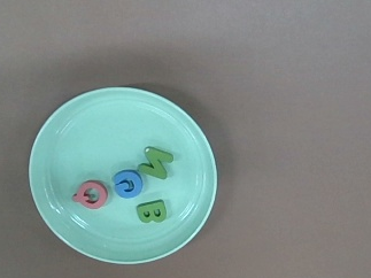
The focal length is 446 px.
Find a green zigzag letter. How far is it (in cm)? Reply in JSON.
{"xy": [156, 163], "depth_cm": 48.3}
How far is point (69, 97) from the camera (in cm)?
47.1
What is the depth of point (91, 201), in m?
0.497
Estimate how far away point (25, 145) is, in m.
0.485
